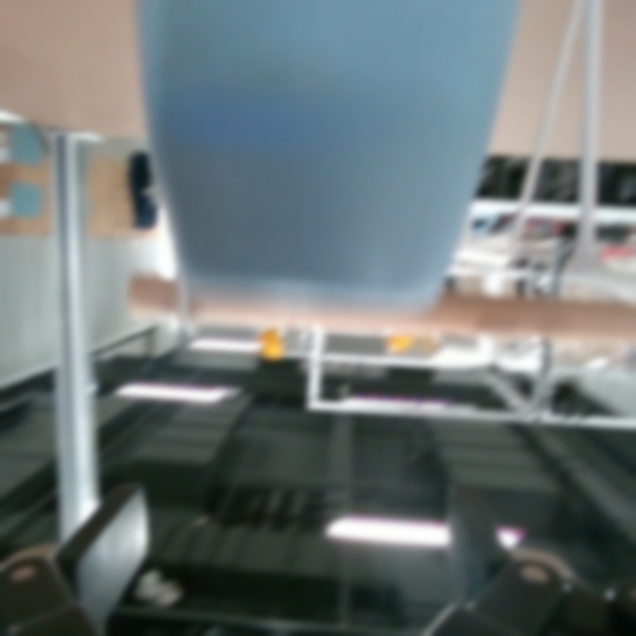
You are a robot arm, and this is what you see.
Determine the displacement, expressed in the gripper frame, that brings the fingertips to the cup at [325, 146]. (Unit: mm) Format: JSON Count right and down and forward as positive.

{"right_mm": 9, "down_mm": -112, "forward_mm": -17}

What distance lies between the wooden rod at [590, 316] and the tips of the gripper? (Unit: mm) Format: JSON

{"estimate_mm": 110}

